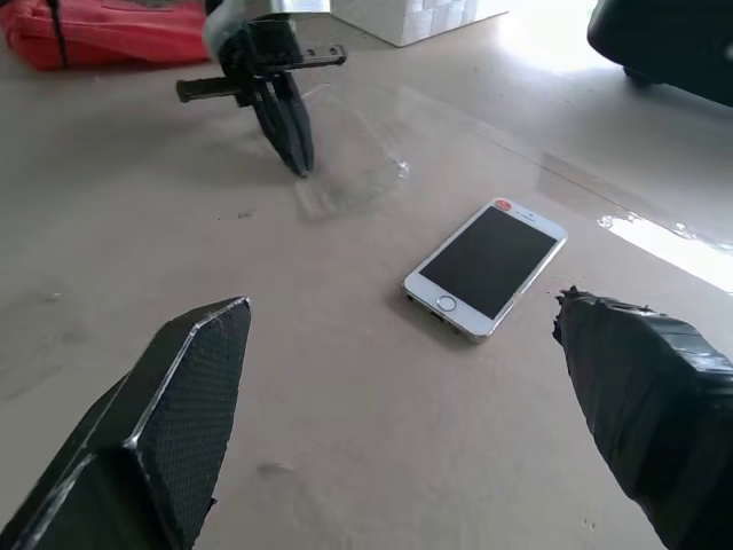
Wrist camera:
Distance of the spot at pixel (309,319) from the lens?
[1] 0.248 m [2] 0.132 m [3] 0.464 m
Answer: 1
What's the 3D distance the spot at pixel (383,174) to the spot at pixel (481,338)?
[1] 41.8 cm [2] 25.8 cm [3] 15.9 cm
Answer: 3
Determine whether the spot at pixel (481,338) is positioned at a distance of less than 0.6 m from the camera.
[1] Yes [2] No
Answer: 1
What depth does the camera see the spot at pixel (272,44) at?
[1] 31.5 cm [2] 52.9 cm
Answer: 1
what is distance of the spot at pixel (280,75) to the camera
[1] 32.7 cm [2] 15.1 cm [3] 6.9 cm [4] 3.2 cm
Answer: 1
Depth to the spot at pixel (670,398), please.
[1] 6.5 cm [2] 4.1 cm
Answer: 1
